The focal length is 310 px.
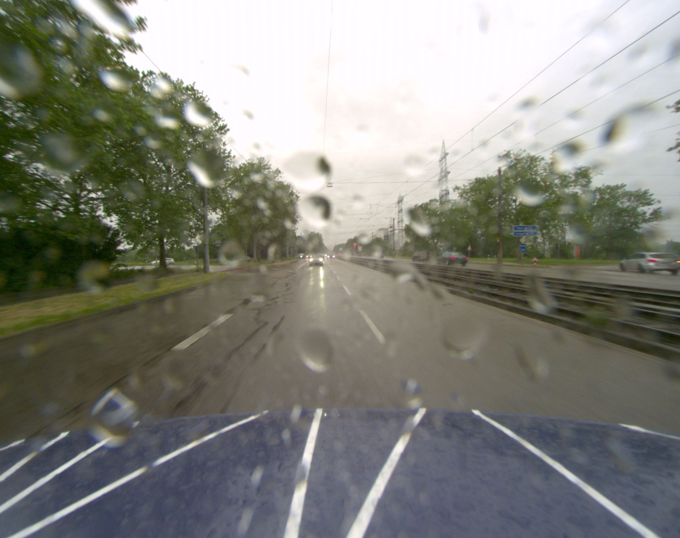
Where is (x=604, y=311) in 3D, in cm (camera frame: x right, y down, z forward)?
(645, 101, 801)

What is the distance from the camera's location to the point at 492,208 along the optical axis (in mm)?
41534

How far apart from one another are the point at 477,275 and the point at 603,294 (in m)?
8.71

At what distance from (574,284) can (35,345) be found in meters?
18.2

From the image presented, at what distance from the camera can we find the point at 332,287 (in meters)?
14.4

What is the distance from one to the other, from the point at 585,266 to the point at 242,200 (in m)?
44.3

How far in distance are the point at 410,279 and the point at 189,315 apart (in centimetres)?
1108

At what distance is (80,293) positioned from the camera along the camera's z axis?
13829 millimetres

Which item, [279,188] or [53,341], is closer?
[53,341]

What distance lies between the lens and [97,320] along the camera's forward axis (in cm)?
790

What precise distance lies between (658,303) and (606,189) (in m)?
68.3

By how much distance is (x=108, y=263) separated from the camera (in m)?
25.8

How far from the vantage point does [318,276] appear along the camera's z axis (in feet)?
70.9

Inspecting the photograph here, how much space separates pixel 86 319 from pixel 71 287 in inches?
490

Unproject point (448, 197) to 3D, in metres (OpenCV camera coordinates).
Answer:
(23.71, -16.00, 69.00)

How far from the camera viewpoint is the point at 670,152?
22.7m

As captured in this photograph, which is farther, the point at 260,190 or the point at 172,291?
the point at 260,190

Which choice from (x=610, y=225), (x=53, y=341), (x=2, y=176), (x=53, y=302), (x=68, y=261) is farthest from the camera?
(x=610, y=225)

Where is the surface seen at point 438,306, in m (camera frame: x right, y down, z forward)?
(2.86, 1.08, 9.30)

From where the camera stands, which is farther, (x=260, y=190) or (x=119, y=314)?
(x=260, y=190)

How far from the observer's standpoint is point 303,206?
64.8 m

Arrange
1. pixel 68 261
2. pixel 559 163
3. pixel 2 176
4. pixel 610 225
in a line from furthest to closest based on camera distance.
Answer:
pixel 610 225, pixel 559 163, pixel 68 261, pixel 2 176

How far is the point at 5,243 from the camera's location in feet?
44.8
